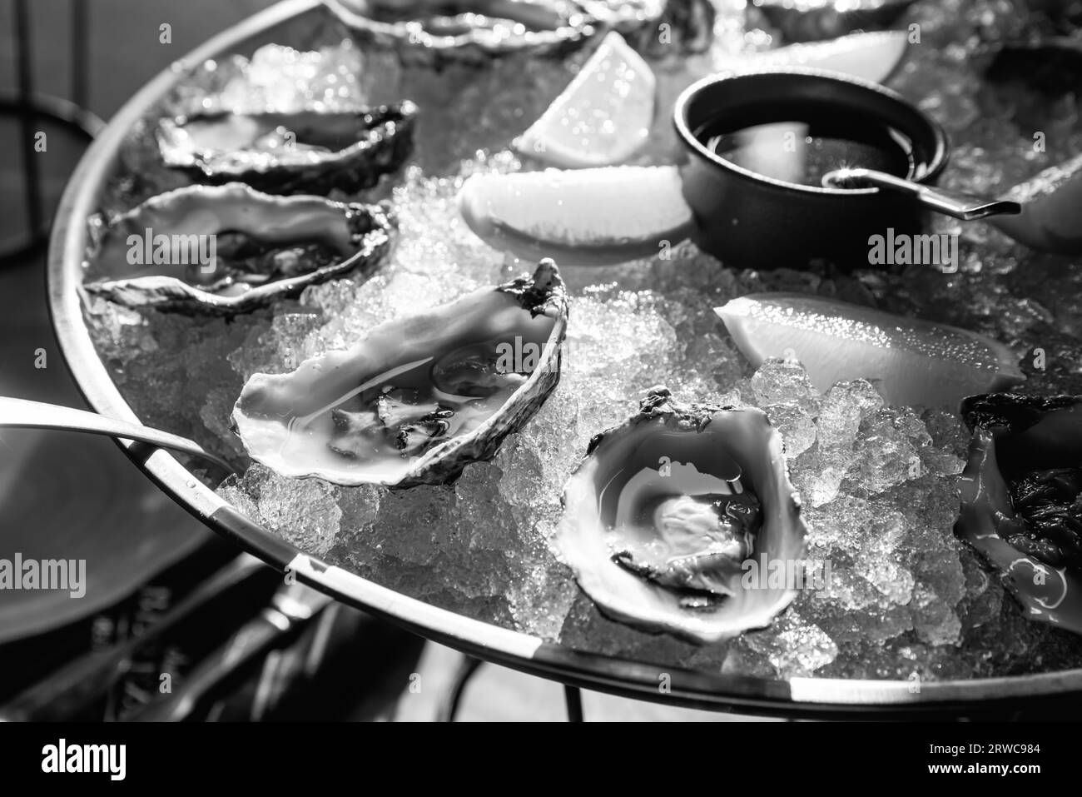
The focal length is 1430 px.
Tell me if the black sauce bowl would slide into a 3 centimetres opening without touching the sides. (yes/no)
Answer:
No.
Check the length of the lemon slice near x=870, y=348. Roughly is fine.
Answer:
Roughly 8 centimetres at its longest.
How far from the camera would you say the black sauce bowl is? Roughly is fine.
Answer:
That's 37 centimetres.
